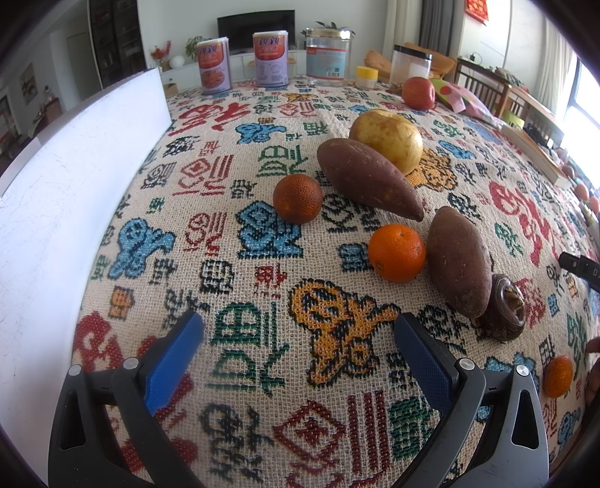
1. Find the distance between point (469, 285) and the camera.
about 91 mm
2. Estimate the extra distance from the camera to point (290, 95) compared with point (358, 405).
about 245 mm
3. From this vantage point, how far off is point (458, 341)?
about 103 mm
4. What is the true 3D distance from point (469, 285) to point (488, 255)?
about 25 mm
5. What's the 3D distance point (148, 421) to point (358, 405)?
about 89 mm
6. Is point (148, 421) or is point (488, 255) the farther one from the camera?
point (488, 255)
